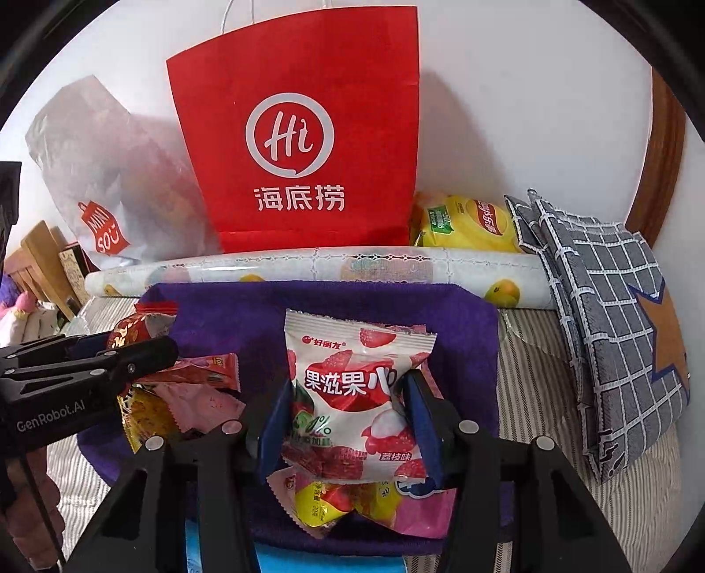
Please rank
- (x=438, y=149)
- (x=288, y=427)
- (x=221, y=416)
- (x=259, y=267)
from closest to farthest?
(x=288, y=427), (x=221, y=416), (x=259, y=267), (x=438, y=149)

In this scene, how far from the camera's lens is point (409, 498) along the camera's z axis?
0.352ft

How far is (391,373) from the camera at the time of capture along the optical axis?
4.04 inches

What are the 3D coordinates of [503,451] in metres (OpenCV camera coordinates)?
(0.047, 0.044, 0.064)

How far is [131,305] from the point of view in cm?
29.3

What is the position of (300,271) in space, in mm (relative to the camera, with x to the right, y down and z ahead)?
(-44, -32, 246)

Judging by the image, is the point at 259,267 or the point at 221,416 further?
the point at 259,267

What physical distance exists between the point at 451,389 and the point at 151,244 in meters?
0.36

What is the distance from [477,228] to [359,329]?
24.6 centimetres

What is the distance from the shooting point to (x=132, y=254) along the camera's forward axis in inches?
10.67

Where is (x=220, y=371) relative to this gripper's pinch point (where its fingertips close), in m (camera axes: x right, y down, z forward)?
(-0.095, 0.011, 0.051)

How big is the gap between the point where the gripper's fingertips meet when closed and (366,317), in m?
0.12

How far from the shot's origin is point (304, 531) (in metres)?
0.12

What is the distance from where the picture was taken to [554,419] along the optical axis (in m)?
0.17

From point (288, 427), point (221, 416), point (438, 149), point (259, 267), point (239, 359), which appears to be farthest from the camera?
point (438, 149)

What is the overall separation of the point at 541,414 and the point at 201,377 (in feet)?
0.90

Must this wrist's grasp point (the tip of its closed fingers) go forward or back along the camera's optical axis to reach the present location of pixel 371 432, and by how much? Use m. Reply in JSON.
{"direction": "back", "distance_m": 0.038}

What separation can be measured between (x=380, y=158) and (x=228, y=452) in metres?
0.23

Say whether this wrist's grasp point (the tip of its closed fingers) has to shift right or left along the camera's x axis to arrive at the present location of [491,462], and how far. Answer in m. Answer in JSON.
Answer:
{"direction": "right", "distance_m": 0.037}

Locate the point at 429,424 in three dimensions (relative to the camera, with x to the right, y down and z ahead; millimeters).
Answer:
(26, 37, 77)

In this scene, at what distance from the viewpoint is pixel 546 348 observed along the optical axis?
8.69 inches

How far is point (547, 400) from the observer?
0.605 feet

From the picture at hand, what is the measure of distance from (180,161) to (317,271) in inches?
10.16

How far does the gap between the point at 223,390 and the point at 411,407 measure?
0.475 feet

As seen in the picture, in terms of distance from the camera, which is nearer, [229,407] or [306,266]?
[229,407]

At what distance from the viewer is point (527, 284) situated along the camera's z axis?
230 mm
